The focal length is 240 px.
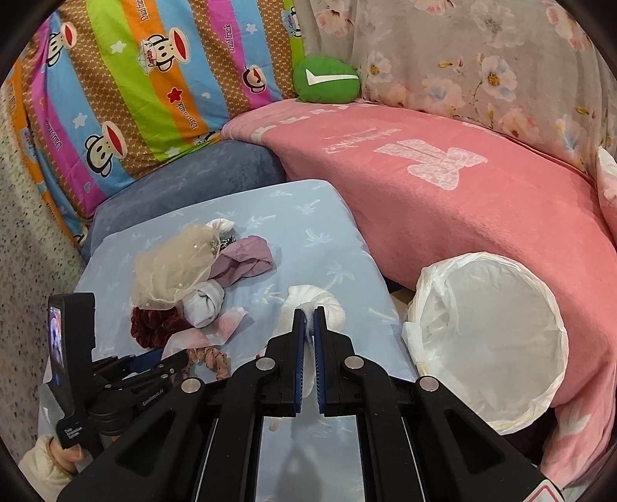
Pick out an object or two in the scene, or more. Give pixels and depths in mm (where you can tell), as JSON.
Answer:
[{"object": "grey-blue pillow", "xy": [193, 178], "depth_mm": 684}, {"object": "pink blanket", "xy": [444, 185], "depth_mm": 368}, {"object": "green cushion", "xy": [328, 79], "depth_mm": 952}, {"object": "white bag", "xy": [490, 336], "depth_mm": 326}, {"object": "striped cartoon quilt", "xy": [135, 77]}, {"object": "white glove", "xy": [309, 301], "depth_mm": 146}]

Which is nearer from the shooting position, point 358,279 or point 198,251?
point 198,251

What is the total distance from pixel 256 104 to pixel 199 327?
43.46 inches

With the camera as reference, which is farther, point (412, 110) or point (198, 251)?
point (412, 110)

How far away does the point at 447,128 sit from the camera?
0.620 meters

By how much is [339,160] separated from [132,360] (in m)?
0.522

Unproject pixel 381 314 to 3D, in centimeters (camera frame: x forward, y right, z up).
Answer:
(26.3, 8.2, -6.3)

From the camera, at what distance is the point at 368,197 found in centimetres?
47.4

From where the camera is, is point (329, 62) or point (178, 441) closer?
point (178, 441)

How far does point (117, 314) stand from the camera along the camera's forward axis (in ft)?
0.990

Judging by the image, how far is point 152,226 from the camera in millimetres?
480

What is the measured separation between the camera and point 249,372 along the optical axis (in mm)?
73

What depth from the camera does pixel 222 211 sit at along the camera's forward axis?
0.464 meters

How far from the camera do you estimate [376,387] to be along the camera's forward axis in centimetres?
6.5

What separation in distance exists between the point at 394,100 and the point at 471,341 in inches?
42.49

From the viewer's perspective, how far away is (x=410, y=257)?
443 millimetres

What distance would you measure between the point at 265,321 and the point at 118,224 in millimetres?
620

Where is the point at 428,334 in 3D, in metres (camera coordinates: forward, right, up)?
(0.390, 0.219, -0.138)
